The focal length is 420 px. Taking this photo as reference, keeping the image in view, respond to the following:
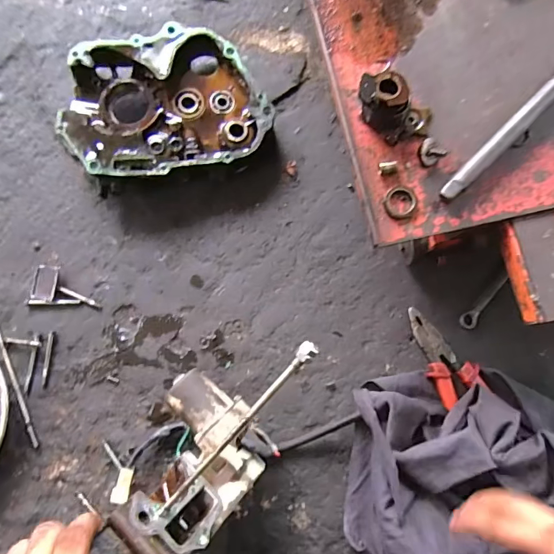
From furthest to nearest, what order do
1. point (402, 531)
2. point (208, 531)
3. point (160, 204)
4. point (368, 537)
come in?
point (160, 204), point (368, 537), point (402, 531), point (208, 531)

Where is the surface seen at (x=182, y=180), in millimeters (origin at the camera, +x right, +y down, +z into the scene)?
(-117, -119, 514)

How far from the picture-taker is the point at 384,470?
0.416m

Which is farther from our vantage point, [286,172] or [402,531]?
[286,172]

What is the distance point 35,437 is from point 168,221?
11.96 inches

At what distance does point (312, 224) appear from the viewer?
521 millimetres

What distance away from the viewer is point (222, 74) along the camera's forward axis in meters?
0.526

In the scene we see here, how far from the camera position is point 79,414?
0.502 metres

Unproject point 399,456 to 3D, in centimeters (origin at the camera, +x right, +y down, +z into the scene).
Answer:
(12.1, 17.7, 41.0)

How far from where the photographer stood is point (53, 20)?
0.575m

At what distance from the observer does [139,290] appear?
51.9 cm

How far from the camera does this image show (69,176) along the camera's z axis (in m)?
0.551

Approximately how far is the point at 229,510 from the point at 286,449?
118mm

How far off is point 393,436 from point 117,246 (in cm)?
39.2

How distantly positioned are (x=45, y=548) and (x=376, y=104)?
38.8 cm

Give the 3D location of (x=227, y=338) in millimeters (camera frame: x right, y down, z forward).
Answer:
(-59, 74, 499)

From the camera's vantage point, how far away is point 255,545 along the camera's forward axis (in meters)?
0.465

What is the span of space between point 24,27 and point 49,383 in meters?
0.486

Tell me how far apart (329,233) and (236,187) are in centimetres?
13.0

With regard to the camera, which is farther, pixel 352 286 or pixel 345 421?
pixel 352 286

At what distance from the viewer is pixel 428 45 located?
36.3 centimetres

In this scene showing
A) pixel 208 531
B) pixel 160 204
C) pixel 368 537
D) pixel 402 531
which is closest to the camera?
pixel 208 531

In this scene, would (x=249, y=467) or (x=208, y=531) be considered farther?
(x=249, y=467)
